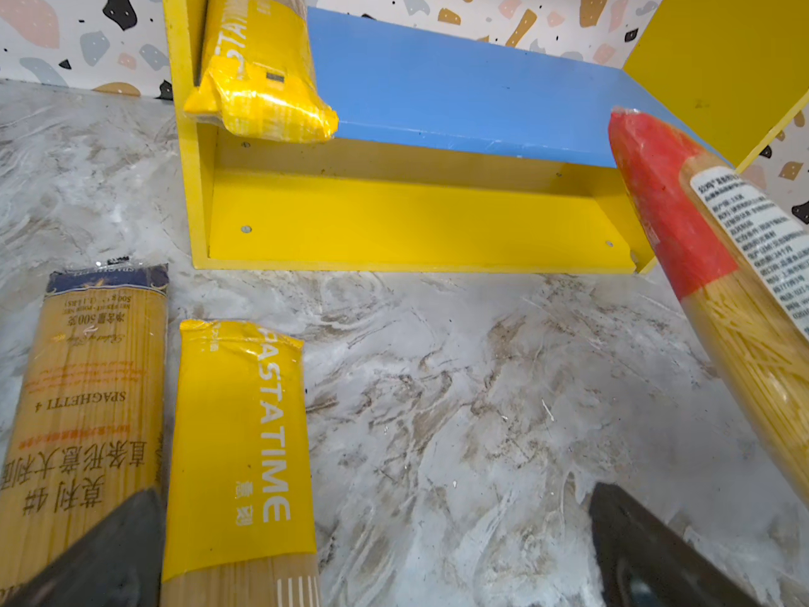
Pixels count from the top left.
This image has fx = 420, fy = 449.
Question: TCP to the yellow PASTATIME bag at <239, 574>, side/vertical/depth components? Give it in centimeters. Answer in JSON. Count right and up and forward as positive.
Answer: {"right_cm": -7.0, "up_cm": -13.4, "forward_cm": 6.8}

